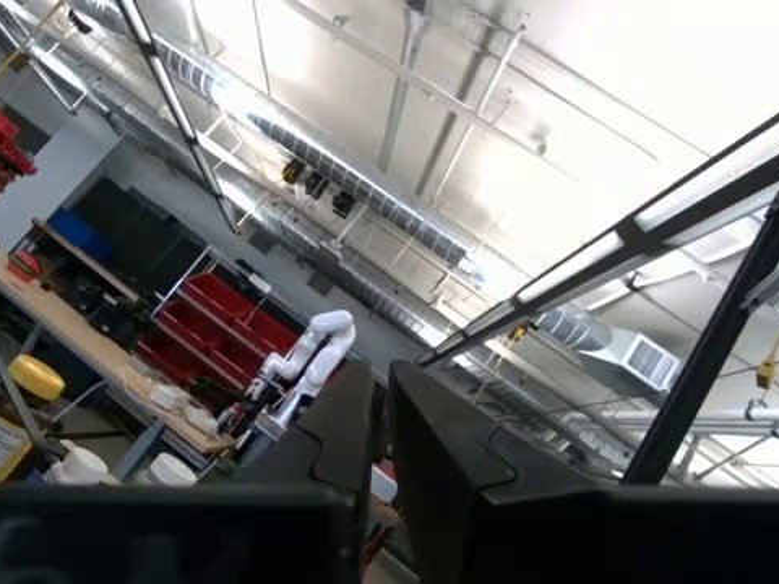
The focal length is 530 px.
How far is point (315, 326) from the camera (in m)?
2.68
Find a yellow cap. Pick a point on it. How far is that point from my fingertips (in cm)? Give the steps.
Where the fingertips would meet: pixel (385, 388), depth ≈ 11.0 cm
Yellow cap: pixel (34, 375), depth ≈ 45.8 cm
Ahead = object depth - fingertip depth = 45.8 - 11.0 = 34.8 cm
Right of the fingertips ≈ -27.5 cm
Down from the fingertips ≈ 5.0 cm
Distance = √(ahead² + right² + down²) = √(34.8² + (-27.5)² + 5.0²) = 44.6 cm
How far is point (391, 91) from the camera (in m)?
3.41
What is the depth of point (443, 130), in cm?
342.9
